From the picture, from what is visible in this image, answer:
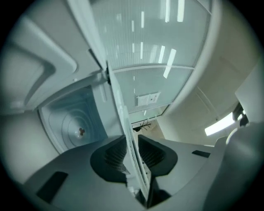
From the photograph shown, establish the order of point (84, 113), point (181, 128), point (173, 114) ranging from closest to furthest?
point (84, 113) < point (181, 128) < point (173, 114)

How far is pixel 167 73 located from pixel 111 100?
3.425 ft

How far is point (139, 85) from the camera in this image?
35.87 inches

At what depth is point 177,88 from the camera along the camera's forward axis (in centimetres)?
119.6

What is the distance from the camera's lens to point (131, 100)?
3.776ft

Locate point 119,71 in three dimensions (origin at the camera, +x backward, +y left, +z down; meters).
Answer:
(-0.659, 0.149, -0.384)

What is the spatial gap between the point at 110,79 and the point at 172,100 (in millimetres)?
1911

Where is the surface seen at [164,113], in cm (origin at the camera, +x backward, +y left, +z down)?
(-219.7, -118.8, 32.7)

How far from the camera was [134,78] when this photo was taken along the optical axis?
80.3 centimetres

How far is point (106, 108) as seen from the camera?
95 mm

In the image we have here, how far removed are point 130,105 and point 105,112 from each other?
1162 millimetres

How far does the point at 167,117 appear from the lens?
2.412 m

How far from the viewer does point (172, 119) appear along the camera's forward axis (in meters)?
2.354

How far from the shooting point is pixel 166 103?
62.68 inches

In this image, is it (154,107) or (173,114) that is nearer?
(154,107)

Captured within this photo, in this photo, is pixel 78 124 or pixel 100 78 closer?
pixel 100 78
